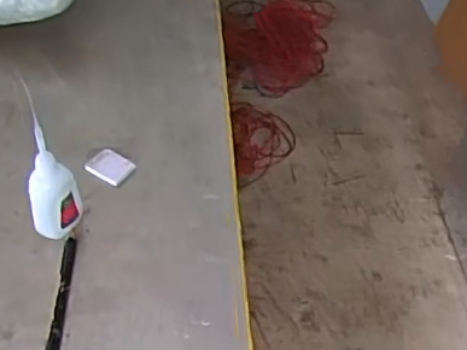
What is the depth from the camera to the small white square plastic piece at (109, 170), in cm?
62.6
